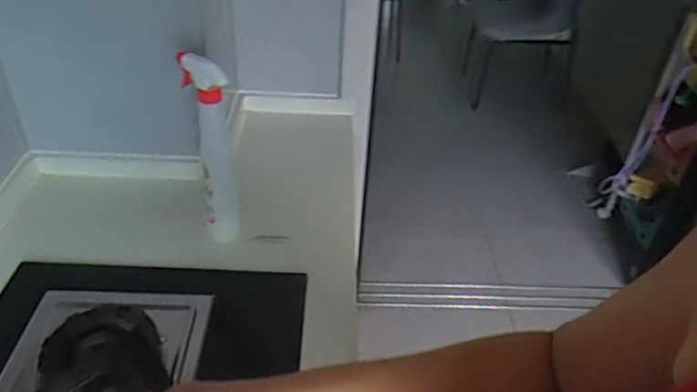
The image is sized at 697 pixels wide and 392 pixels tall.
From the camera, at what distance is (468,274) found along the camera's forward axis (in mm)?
1968

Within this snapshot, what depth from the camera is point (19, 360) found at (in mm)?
725

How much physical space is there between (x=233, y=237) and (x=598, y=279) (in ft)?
5.07

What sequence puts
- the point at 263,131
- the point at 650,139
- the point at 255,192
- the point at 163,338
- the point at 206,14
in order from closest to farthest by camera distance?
the point at 163,338
the point at 206,14
the point at 263,131
the point at 255,192
the point at 650,139

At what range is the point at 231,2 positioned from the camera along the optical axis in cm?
111.1

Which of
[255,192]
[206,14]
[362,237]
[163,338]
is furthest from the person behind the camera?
[362,237]

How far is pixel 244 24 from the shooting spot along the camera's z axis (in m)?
1.17

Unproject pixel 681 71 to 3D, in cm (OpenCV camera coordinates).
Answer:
(120.6, -45.2, 207.6)

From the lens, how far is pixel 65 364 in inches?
27.08

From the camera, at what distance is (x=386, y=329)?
1.89m

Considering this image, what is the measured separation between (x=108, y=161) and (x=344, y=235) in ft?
2.67

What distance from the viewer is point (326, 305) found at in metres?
1.78

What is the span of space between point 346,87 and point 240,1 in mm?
318

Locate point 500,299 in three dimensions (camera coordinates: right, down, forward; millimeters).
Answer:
(513, 350, 1933)

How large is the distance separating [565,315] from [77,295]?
1.64 meters

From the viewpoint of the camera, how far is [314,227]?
1.68m

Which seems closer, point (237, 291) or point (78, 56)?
point (237, 291)

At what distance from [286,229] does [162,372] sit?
3.191 feet

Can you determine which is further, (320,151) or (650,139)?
(650,139)

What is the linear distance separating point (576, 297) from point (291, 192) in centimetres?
106.8

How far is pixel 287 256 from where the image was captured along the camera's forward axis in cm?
171.8

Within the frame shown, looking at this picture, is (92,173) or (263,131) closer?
(92,173)

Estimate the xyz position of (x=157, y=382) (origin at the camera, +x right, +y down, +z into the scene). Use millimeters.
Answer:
(-235, 229, 704)
